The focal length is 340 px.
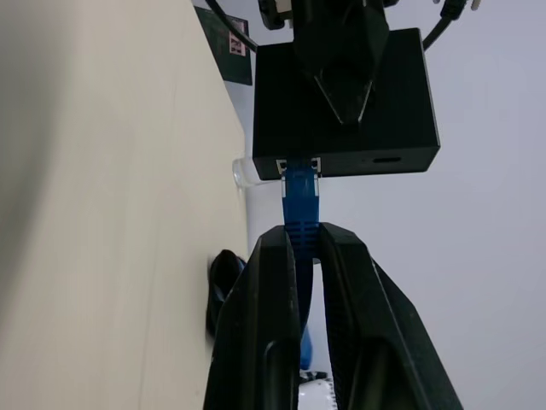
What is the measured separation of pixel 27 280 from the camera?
0.613 feet

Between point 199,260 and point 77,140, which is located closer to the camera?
point 77,140

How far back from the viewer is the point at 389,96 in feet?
0.372

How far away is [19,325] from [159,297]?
0.156m

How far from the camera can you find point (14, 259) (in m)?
0.180

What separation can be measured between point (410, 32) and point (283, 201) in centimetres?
8.0

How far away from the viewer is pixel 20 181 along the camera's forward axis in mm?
189

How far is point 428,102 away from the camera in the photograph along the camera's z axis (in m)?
0.112

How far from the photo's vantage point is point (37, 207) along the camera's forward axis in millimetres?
197

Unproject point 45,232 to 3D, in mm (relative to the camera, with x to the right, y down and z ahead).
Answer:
(-136, 17, 202)

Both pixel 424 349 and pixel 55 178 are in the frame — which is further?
pixel 55 178

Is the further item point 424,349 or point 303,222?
point 303,222

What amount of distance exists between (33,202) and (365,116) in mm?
192

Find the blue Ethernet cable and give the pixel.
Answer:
(299, 205)

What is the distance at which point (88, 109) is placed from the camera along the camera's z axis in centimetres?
26.0

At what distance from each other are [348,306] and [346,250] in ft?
0.052

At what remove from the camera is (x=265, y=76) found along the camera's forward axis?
0.118 meters

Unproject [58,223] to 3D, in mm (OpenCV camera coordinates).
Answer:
(-135, 12, 214)
